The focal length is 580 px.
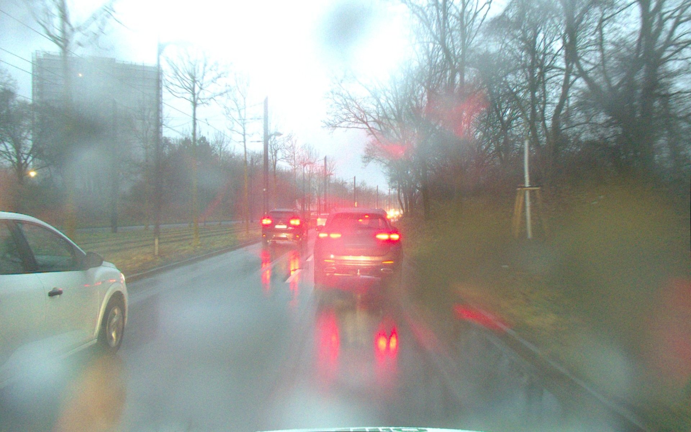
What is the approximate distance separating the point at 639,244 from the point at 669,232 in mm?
957

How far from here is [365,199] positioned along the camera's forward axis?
11254mm

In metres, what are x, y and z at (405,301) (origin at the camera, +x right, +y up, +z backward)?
(1.04, -1.61, -11.10)

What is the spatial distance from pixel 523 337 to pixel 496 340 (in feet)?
1.46

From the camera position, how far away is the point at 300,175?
11267 mm

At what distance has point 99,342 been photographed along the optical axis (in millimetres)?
5391

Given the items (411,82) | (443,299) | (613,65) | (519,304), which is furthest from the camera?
(411,82)

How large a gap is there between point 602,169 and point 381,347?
9.49 metres

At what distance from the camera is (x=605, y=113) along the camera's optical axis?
43.0 feet

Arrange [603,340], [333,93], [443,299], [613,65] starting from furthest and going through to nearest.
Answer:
[333,93] > [613,65] > [443,299] > [603,340]

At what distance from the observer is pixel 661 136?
11.9 metres

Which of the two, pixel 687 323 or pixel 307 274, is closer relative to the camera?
pixel 687 323

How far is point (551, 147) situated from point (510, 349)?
15854mm

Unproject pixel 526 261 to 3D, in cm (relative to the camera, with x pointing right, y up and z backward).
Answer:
(382, -102, -1266)

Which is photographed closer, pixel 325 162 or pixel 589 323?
pixel 589 323

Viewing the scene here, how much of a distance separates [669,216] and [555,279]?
131 inches

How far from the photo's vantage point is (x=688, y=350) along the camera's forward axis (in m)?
5.48

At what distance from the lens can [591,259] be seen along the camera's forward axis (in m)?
11.1

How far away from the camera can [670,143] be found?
11865mm

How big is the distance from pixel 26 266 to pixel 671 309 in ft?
24.3

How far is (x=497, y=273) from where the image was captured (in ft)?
39.6

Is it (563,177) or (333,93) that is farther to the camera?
(333,93)

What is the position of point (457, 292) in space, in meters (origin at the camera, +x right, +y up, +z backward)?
(1.96, -1.40, -10.64)
